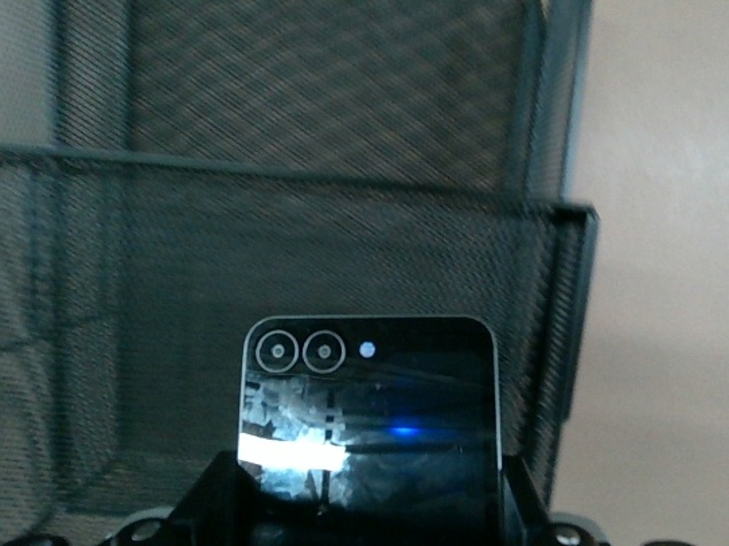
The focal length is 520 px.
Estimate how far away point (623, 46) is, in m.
0.32
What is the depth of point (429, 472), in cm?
15.3
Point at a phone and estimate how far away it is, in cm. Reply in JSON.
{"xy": [371, 452], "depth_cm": 15.6}
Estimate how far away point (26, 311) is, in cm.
24.0
